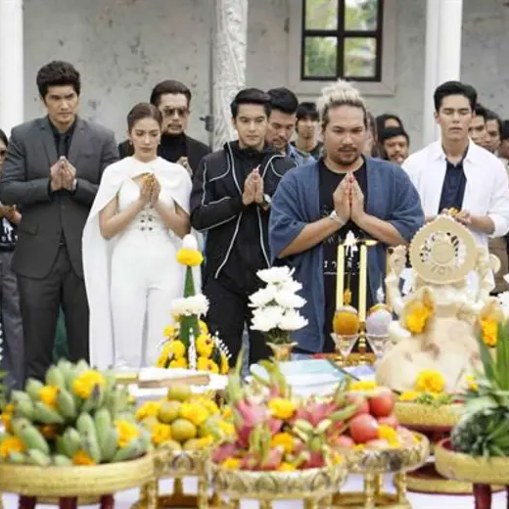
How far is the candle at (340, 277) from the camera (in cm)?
520.0
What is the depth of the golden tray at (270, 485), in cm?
402.0
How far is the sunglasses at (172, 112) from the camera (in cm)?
865.0
